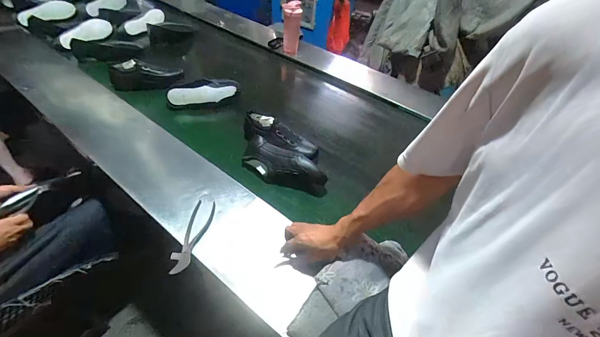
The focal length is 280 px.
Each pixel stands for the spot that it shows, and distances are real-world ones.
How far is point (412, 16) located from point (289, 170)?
4.130 ft

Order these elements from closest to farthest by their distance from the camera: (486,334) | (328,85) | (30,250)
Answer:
(486,334) < (30,250) < (328,85)

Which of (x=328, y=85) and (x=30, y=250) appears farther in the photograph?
(x=328, y=85)

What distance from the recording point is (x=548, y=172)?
0.21m

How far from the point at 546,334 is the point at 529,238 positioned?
0.220ft

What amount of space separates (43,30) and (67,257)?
1325 mm

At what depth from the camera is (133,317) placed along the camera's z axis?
3.908 ft

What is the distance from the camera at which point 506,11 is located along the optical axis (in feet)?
4.12

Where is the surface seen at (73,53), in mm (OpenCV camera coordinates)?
(-1038, -529, 1285)

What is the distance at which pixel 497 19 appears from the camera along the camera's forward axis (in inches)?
50.37

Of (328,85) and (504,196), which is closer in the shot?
(504,196)

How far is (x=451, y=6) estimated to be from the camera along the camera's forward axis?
137.0 cm

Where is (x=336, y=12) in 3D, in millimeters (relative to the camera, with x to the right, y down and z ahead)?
(334, -1414, 2538)

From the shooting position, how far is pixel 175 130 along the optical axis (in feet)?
3.65

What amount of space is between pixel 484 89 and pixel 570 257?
0.509 ft

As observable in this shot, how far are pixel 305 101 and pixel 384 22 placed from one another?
0.89 meters

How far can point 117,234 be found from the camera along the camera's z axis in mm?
1000

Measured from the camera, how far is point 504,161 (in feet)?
0.81

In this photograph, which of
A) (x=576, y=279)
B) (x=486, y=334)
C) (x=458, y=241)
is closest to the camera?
(x=576, y=279)

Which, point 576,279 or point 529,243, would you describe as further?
point 529,243

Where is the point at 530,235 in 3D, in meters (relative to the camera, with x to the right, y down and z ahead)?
(0.177, 0.051, 0.214)

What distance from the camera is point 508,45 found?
24.4 centimetres

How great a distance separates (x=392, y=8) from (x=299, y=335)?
175.6cm
